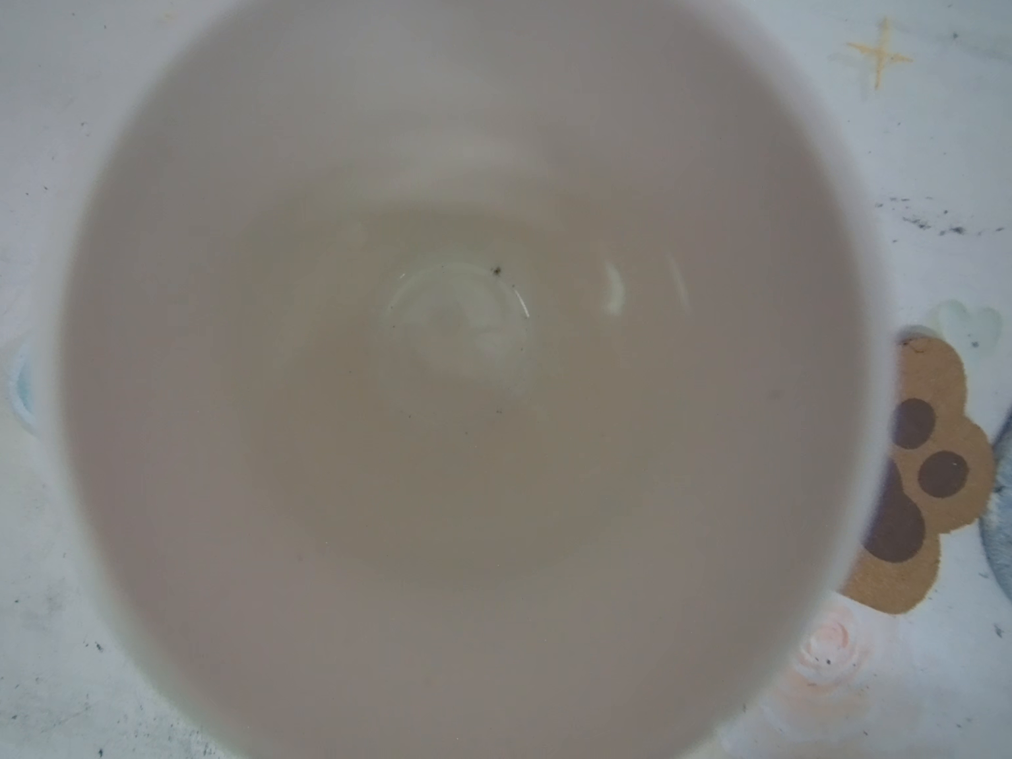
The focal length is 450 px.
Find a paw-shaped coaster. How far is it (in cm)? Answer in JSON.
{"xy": [940, 471], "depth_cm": 20.5}
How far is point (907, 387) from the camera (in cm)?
20.6
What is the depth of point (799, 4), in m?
0.221
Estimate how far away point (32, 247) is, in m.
0.190
